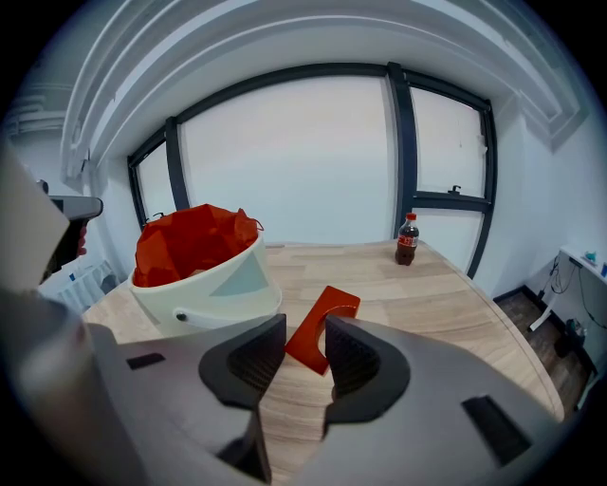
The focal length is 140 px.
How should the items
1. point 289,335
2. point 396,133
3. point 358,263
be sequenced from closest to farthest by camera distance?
point 289,335, point 358,263, point 396,133

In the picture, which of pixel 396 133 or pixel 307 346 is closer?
pixel 307 346

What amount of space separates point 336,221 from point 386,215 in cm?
35.2

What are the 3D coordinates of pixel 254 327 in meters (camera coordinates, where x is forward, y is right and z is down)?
(0.079, -0.031, 0.052)

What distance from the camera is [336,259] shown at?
1.615 ft

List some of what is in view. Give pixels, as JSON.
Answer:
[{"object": "red block", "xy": [319, 333]}]

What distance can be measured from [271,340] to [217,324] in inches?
2.46

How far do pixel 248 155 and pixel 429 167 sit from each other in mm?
1214

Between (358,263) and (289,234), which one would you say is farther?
(289,234)

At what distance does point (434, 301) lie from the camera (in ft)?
0.827

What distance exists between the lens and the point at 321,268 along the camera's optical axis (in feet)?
1.481

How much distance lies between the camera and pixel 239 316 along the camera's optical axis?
0.123 meters

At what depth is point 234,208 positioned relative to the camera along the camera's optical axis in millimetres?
1005

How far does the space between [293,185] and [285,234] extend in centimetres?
35.2

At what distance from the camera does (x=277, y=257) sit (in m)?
0.548

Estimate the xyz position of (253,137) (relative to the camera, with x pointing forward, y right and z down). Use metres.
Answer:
(0.793, -0.343, -0.717)

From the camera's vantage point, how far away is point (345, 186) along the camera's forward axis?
858 millimetres

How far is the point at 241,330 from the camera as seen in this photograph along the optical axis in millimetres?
72
